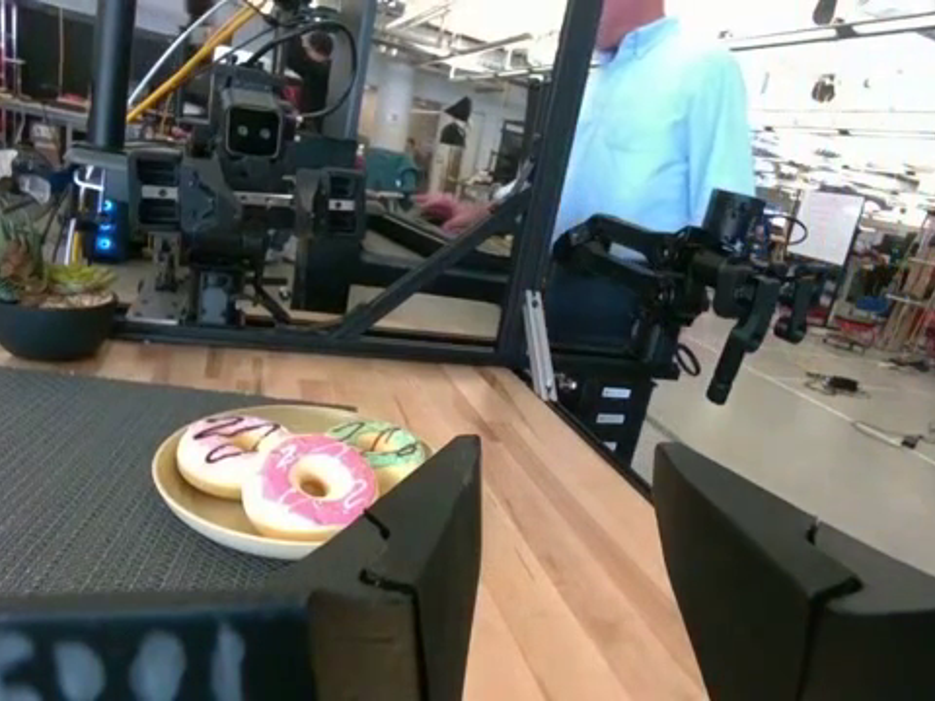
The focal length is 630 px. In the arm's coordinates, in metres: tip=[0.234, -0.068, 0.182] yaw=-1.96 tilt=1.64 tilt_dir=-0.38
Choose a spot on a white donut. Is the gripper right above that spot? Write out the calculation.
White donut: at (226, 444)
Going straight down, the gripper lands: below the picture
Error right in the picture ≈ -0.171 m
Error up in the picture ≈ 0.276 m
Picture right, in the arm's axes = (cos(yaw), sin(yaw)) = (cos(-1.96), sin(-1.96)) = (-0.379, -0.925)
Picture up, in the arm's axes = (-sin(yaw), cos(yaw)) = (0.925, -0.379)
Move = error right × picture right + error up × picture up = -0.171 × (-0.379, -0.925) + 0.276 × (0.925, -0.379) = (0.320, 0.054) m
New position = tip + move = (0.234, -0.068) + (0.320, 0.054) = (0.554, -0.014) m
Length of the move = √(0.320² + 0.054²) = 0.325 m
Lined up (within 0.02 m)? 0.325 ≥ 0.02, so no
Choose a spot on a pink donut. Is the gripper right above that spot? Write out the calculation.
Pink donut: at (308, 493)
Going straight down, the gripper lands: below the picture
Error right in the picture ≈ -0.109 m
Error up in the picture ≈ 0.249 m
Picture right, in the arm's axes = (cos(yaw), sin(yaw)) = (cos(-1.96), sin(-1.96)) = (-0.379, -0.925)
Picture up, in the arm's axes = (-sin(yaw), cos(yaw)) = (0.925, -0.379)
Move = error right × picture right + error up × picture up = -0.109 × (-0.379, -0.925) + 0.249 × (0.925, -0.379) = (0.272, 0.006) m
New position = tip + move = (0.234, -0.068) + (0.272, 0.006) = (0.506, -0.062) m
Length of the move = √(0.272² + 0.006²) = 0.272 m
Lined up (within 0.02 m)? 0.272 ≥ 0.02, so no
